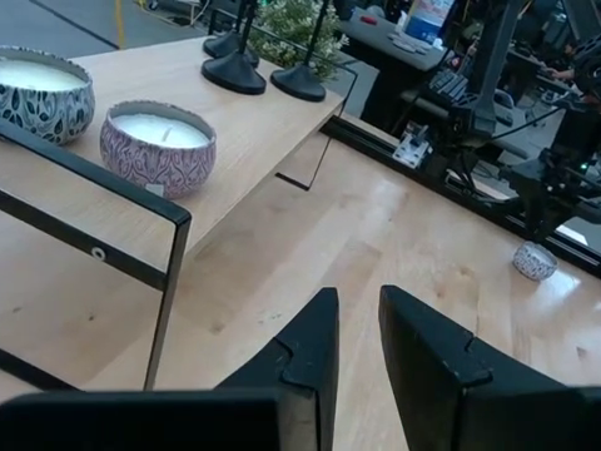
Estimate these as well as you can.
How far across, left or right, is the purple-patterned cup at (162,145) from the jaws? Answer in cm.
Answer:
Left 8.9 centimetres.
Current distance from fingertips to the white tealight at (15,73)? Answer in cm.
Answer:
Around 23.3 centimetres.
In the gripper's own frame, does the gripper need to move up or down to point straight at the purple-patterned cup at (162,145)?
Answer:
Up.
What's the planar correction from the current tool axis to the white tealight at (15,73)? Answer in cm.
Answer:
Left 17.7 centimetres and up 6.1 centimetres.
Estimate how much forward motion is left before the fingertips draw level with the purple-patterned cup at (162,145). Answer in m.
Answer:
Around 0.110 metres.
